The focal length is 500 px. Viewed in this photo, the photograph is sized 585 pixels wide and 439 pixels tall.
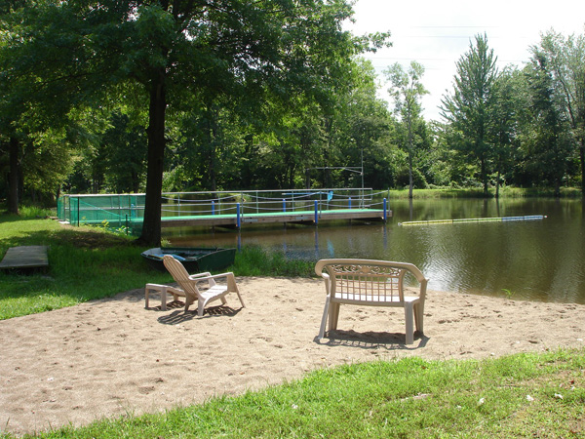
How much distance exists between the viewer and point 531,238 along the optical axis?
18.5 metres

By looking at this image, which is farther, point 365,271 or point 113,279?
point 113,279

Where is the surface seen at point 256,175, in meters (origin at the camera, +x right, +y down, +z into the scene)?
(-4.04, -5.04, 56.97)

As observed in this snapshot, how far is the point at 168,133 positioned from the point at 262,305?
13.7m

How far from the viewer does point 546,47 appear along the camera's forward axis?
4772 cm

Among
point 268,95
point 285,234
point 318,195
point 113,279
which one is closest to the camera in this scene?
point 113,279

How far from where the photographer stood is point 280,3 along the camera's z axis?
12.8 metres

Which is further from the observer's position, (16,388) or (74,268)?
(74,268)

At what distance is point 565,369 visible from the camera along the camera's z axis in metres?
3.54

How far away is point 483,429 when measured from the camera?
2.75 metres

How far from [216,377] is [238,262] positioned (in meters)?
7.21

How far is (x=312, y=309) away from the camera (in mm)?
6762

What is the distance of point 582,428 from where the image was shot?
2.68 metres

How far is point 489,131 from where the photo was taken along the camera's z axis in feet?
180

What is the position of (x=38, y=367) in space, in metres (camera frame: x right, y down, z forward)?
(-2.22, 1.29, 4.38)

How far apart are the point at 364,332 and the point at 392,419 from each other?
8.60 feet

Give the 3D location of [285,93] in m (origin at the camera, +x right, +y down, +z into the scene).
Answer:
(-0.18, -3.17, 12.59)

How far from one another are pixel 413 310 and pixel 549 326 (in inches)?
61.5

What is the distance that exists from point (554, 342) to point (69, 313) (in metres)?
5.67

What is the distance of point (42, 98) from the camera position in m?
12.1

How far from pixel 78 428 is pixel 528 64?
55986 millimetres

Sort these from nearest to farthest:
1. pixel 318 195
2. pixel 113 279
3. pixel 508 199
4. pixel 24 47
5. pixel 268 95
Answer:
pixel 113 279 < pixel 24 47 < pixel 268 95 < pixel 318 195 < pixel 508 199

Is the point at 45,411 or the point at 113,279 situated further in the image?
the point at 113,279
